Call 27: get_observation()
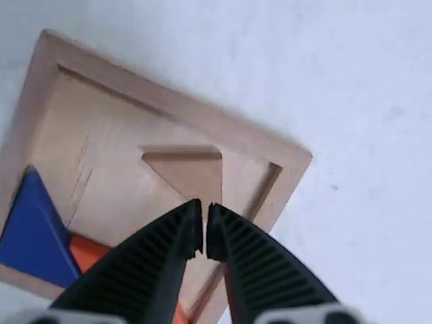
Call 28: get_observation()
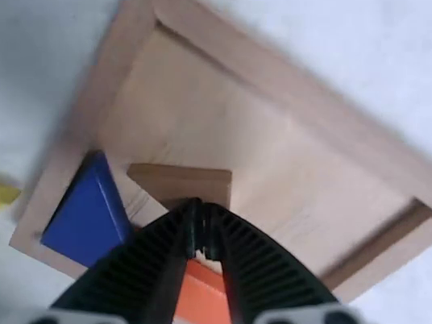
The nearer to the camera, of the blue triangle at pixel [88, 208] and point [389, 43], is point [389, 43].
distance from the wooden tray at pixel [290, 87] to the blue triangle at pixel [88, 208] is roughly 0.079 m
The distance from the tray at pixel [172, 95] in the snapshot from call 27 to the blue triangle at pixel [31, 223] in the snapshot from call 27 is 0.091 m.
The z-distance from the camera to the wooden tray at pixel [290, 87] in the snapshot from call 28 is 0.095 m.
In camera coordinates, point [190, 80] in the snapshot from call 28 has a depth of 0.101 m.
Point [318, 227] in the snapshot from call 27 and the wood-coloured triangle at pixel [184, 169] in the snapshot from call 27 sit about 0.073 m from each other.
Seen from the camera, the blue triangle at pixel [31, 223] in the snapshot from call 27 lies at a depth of 0.175 m.
